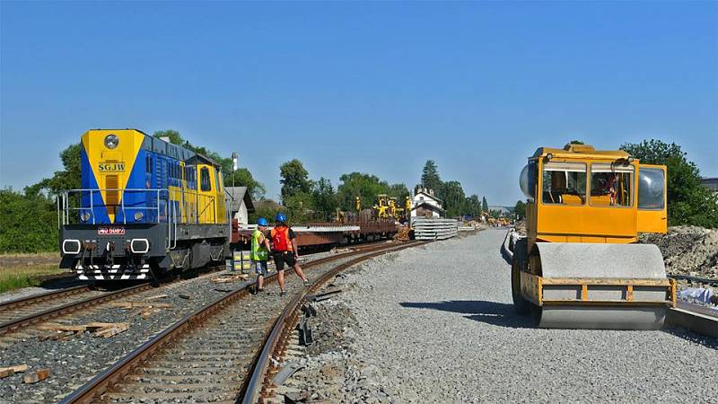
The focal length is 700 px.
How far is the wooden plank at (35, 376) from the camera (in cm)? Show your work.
Edge pixels: (23, 381), (50, 371)
Actual size ~ 29.1 cm
Apparent size = sqrt((50 - 23)**2 + (381 - 371)**2) = 29 px
Distance from the camera = focal length * actual size / apparent size = 700 * 29.1 / 29 = 702.4 cm
